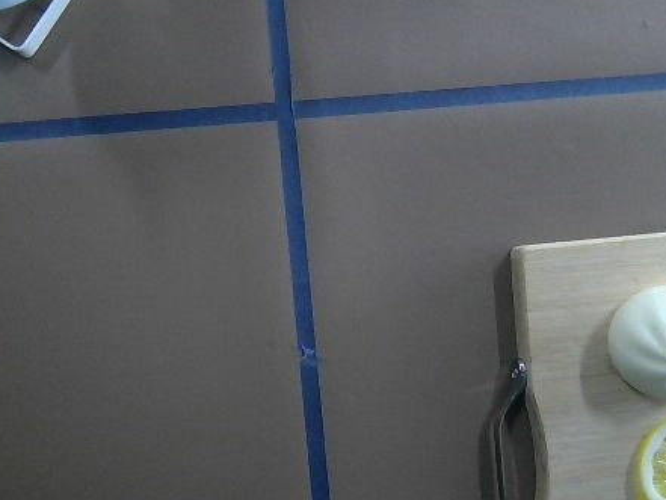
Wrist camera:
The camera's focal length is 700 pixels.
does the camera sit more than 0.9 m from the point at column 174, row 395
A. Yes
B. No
B
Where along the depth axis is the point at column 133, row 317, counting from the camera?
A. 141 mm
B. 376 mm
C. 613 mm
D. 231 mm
B
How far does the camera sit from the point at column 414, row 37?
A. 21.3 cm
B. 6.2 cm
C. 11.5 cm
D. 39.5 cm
D
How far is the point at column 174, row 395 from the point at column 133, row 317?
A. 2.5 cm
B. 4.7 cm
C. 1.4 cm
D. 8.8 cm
B
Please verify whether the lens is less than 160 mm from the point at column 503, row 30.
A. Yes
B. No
B
